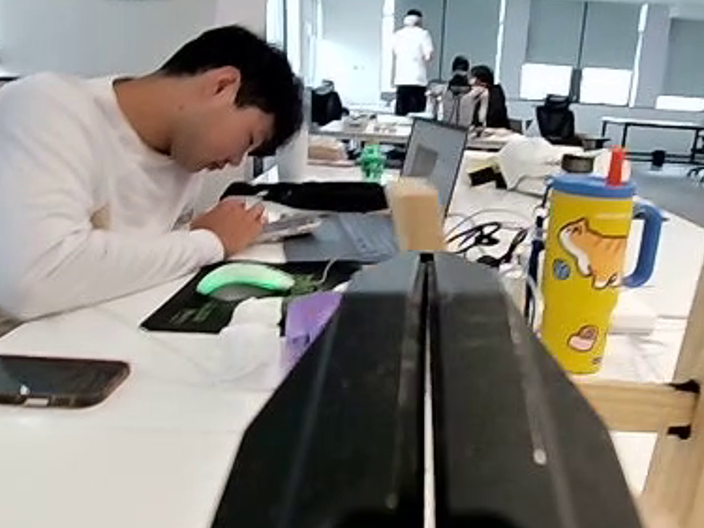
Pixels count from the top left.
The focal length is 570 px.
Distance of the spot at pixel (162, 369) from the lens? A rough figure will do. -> approximately 0.60 m
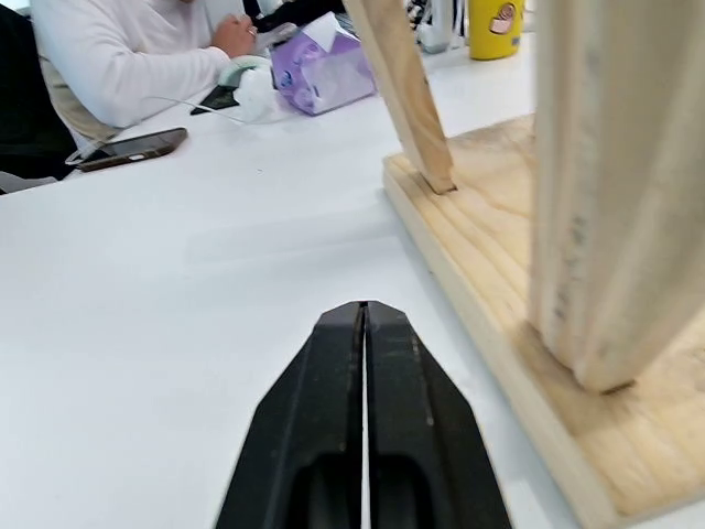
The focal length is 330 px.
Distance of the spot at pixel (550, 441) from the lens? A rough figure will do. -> approximately 0.11 m
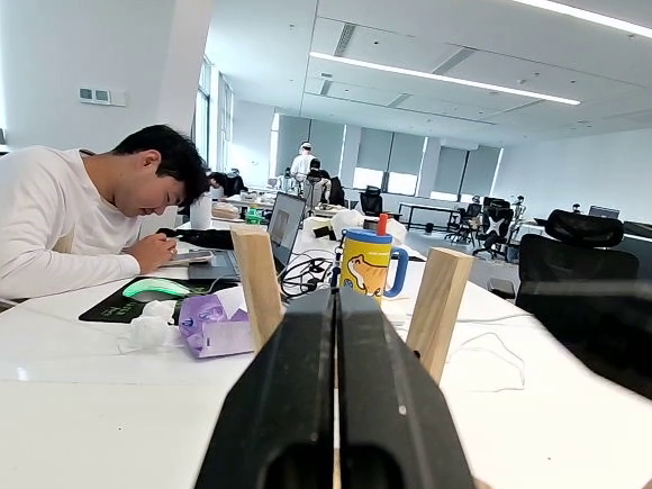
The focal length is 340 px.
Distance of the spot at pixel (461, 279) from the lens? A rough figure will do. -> approximately 0.28 m
